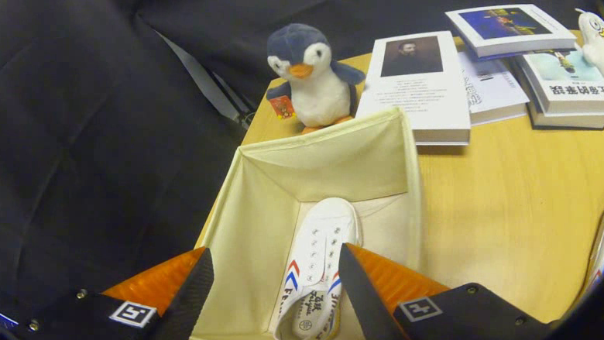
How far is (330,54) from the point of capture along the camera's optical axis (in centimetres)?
35.5

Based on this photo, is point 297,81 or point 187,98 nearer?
point 297,81

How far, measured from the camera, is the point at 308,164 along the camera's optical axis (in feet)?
0.918

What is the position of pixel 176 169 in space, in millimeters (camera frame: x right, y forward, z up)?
(-437, 817, -2)

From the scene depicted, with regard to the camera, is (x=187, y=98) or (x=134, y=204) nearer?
(x=134, y=204)

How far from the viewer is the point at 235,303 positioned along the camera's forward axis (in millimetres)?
242

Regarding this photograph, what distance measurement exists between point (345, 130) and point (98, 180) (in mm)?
745

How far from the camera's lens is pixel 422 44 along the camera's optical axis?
39.2cm

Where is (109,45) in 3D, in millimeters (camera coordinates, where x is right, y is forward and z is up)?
(-617, 551, 459)

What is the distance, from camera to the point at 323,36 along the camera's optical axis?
0.343 m

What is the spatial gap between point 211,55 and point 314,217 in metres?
0.765

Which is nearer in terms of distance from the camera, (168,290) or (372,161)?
(168,290)

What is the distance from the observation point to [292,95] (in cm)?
43.9

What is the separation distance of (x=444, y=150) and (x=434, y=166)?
0.033m

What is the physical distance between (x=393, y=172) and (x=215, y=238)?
21.0 cm

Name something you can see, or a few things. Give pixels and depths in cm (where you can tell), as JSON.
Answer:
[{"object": "white canvas shoe", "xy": [314, 274], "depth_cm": 28.2}, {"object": "penguin plush", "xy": [311, 74], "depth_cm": 36.5}, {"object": "cream fabric storage box", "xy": [267, 189], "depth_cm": 32.0}, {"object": "table", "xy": [507, 212]}]

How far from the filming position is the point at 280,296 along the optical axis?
1.016ft

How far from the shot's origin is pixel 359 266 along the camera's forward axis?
123 mm
